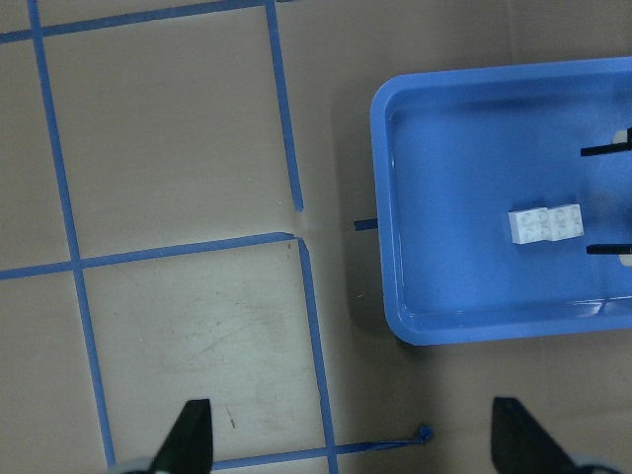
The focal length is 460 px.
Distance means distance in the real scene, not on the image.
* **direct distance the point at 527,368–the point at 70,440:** 19.8 inches.
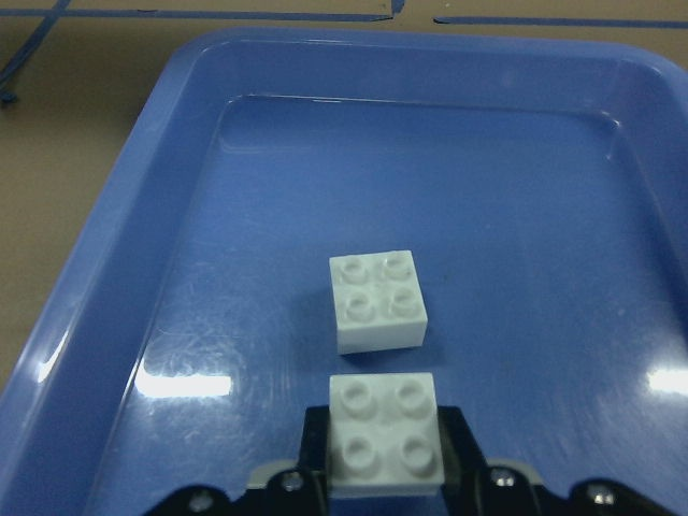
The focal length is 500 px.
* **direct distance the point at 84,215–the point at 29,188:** 1.4 inches.
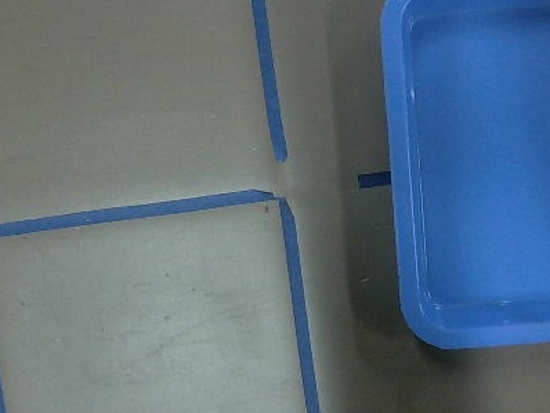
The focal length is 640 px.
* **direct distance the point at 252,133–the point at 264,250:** 3.5 inches.
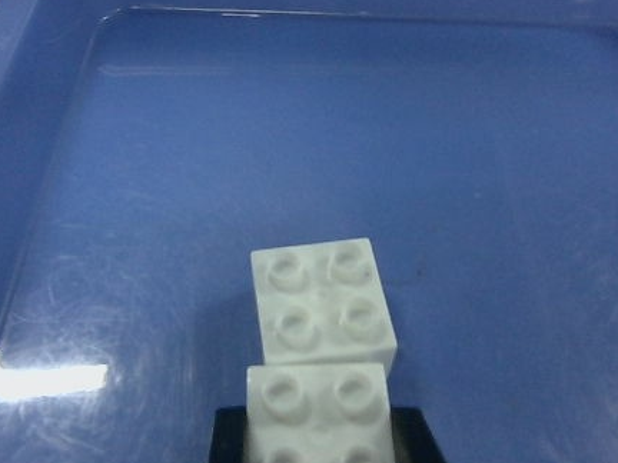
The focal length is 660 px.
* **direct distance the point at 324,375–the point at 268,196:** 3.0 inches.
